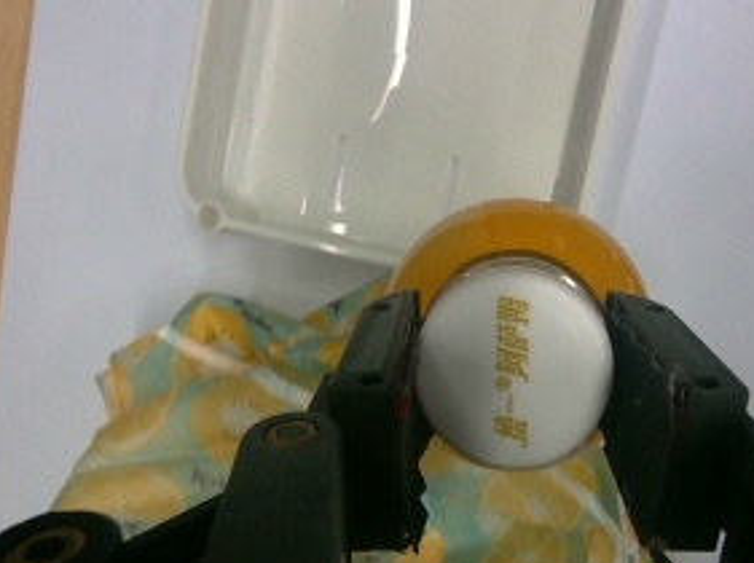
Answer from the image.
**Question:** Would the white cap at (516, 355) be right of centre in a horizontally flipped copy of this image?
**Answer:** No.

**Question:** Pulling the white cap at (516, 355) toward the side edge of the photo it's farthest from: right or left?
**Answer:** Left.

